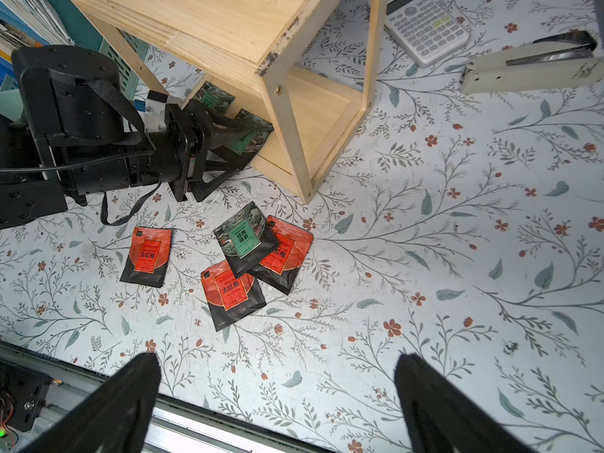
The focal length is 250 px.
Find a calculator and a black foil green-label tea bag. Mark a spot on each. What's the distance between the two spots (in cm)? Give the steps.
Calculator: pixel (420, 24), depth ≈ 41.4 cm
Black foil green-label tea bag: pixel (246, 239), depth ≈ 38.8 cm
Gap in the image plane ≈ 43.1 cm
Depth gap = 41.4 - 38.8 = 2.6 cm
Distance = sqrt(gap in the image plane^2 + depth gap^2) = sqrt(43.1^2 + 2.6^2) = 43.2 cm
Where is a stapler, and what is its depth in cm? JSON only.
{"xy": [556, 62], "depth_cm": 32.5}
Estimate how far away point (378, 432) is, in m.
0.284
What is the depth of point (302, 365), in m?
0.322
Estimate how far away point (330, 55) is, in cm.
45.8
